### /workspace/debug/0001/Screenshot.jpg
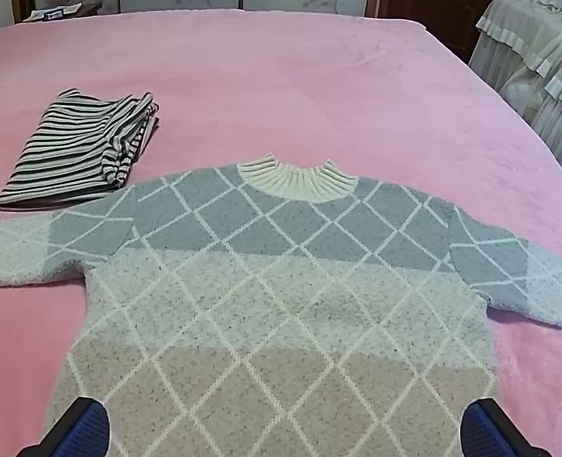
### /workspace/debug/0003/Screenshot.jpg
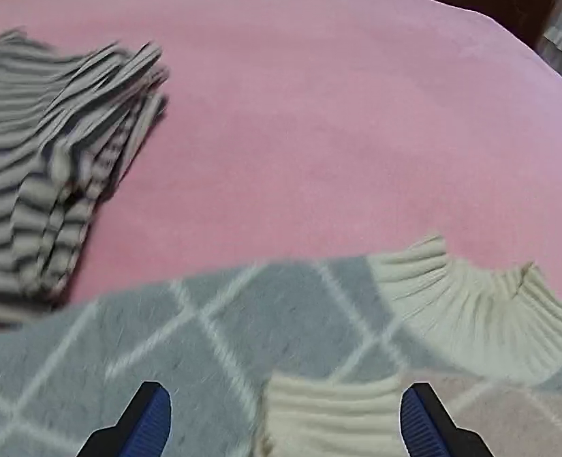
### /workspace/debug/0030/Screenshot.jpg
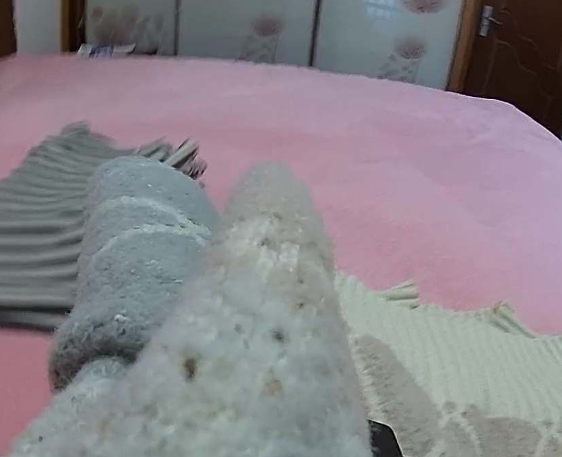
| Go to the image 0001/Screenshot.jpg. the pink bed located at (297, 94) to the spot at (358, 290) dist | 55.3 centimeters |
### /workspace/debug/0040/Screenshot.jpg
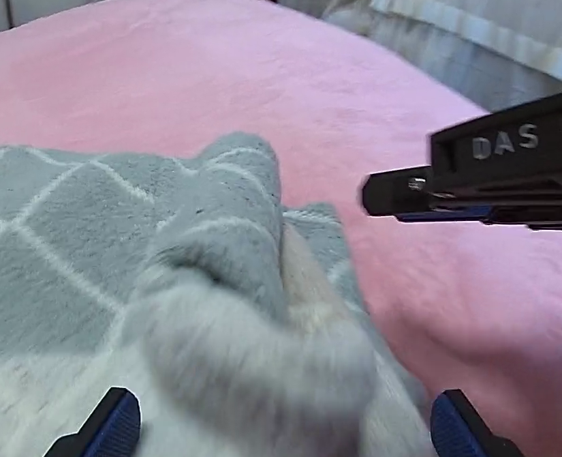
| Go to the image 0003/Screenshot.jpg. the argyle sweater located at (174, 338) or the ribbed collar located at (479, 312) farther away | the ribbed collar |
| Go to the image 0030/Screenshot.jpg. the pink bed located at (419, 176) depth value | 57.3 centimeters |
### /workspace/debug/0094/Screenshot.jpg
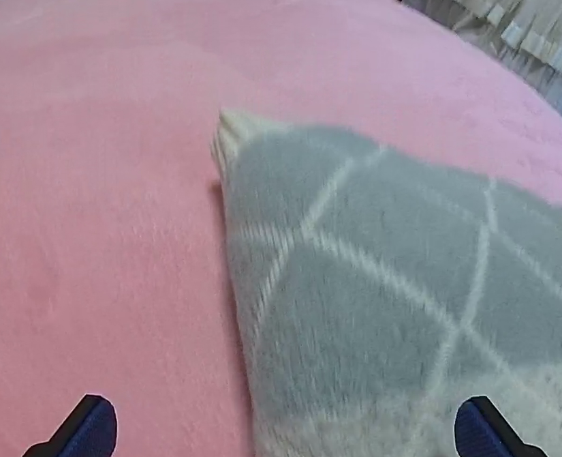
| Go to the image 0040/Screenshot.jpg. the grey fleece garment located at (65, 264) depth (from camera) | 17.3 centimeters |
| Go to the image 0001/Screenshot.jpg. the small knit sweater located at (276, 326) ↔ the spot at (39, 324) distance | 26.0 centimeters |
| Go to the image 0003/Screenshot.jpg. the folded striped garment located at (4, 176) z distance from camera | 21.2 centimeters |
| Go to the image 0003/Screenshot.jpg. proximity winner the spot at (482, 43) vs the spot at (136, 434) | the spot at (136, 434) |
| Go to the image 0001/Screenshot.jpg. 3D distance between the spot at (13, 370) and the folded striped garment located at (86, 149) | 37.3 centimeters |
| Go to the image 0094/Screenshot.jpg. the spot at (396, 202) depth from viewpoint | 18.6 centimeters |
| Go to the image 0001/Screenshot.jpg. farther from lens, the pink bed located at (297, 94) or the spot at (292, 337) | the pink bed located at (297, 94) |
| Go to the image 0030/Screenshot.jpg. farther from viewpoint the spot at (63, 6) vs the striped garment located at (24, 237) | the spot at (63, 6) |
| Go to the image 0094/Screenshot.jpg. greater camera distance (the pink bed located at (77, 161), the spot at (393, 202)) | the pink bed located at (77, 161) |
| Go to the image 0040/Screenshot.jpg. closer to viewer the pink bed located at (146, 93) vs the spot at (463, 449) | the spot at (463, 449) |
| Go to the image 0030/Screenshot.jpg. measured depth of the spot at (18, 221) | 33.1 centimeters |
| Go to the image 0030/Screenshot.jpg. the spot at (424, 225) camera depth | 44.0 centimeters |
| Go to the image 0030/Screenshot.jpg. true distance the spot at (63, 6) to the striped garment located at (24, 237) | 224.4 centimeters |
